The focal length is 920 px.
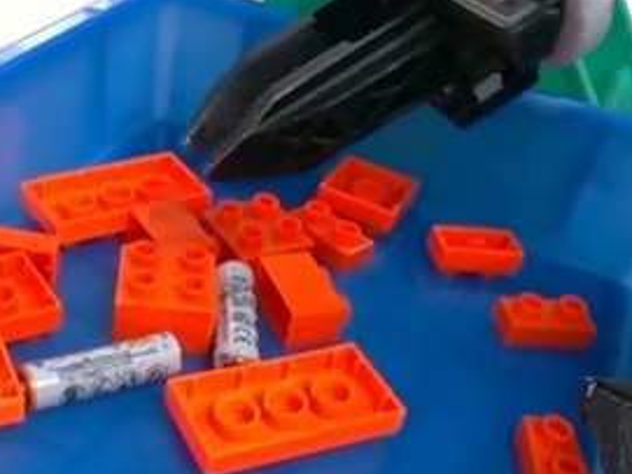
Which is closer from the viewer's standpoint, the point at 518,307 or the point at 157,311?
the point at 157,311

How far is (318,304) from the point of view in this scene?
0.930 ft

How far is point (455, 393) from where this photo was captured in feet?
0.932

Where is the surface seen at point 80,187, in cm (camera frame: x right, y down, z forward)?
(-8.3, -1.7, 32.3)

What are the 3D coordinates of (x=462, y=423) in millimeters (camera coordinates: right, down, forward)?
(43, 56, 273)

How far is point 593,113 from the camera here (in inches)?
13.15

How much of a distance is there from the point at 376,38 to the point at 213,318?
0.090 metres

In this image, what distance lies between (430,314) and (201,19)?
0.150m

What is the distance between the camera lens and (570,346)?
0.311 m

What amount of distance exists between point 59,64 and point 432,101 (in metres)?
0.128

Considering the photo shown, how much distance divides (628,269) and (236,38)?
0.170 meters

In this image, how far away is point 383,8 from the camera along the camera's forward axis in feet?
0.908

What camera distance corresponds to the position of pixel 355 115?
263 millimetres

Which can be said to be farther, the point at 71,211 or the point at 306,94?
the point at 71,211

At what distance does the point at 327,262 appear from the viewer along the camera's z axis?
1.065 feet

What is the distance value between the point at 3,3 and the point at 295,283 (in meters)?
0.296

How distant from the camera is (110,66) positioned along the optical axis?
347mm

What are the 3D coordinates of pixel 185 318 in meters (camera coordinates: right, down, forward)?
(-0.038, 0.024, 0.266)

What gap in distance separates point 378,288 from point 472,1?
4.19 inches

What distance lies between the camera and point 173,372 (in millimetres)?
261

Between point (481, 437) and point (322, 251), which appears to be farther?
point (322, 251)
